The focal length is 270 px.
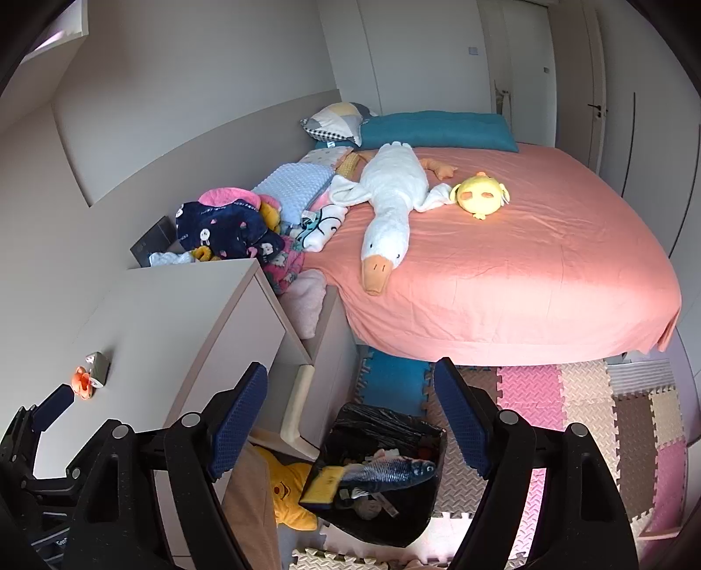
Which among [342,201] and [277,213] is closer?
[277,213]

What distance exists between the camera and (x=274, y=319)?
48.8 cm

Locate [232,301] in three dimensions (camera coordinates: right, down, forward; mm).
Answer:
(-173, 10, 370)

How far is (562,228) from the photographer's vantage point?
0.761 m

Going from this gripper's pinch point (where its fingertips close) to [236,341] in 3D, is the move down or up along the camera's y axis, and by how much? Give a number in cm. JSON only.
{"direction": "down", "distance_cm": 3.5}

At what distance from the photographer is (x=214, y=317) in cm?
34.3

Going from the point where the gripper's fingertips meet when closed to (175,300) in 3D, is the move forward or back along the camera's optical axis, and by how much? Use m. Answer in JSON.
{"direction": "forward", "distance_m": 0.266}

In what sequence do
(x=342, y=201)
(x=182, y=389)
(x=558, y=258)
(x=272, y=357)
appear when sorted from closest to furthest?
(x=182, y=389), (x=272, y=357), (x=558, y=258), (x=342, y=201)

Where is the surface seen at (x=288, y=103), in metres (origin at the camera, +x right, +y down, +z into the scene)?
(-0.388, -1.194, 1.336)

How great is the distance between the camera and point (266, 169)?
120.9cm

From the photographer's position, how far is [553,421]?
708 mm

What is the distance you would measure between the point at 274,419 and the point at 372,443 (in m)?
0.400

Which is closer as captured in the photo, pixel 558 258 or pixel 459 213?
pixel 558 258

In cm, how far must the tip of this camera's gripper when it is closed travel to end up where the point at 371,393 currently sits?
93.8

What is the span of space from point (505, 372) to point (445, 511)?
580 millimetres

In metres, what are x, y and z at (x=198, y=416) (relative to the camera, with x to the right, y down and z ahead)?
(-0.051, 0.040, 0.073)

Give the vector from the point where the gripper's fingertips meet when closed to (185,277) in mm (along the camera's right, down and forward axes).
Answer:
(-311, -69, 309)

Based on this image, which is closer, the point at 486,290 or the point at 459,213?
the point at 486,290

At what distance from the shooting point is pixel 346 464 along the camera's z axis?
77.3 centimetres

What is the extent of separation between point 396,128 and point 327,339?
1.511m

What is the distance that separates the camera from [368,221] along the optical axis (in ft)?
3.103

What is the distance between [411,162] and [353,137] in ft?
2.542

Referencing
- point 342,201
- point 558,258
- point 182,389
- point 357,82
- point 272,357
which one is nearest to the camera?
point 182,389

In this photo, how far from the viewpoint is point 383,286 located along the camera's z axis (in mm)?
732

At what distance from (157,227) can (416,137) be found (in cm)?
157.6

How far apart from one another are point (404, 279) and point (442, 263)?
0.404 ft

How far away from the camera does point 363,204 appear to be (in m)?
1.048
